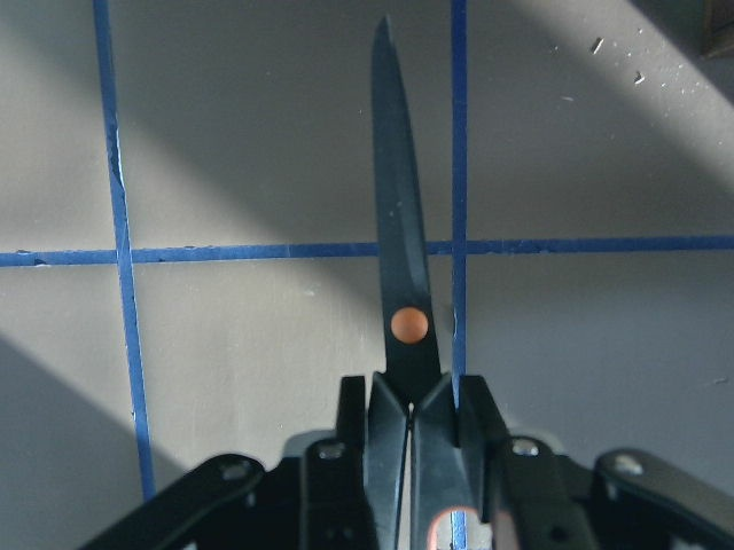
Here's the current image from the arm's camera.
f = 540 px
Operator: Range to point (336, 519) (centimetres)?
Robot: 8.1 centimetres from the camera.
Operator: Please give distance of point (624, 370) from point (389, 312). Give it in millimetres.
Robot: Best guess: 303 millimetres.
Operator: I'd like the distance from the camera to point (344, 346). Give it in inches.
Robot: I'd estimate 15.2 inches.
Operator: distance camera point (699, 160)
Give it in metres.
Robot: Around 0.362 metres.
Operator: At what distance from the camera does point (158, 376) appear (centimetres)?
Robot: Approximately 39.2 centimetres.
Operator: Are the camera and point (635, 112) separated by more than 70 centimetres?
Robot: no
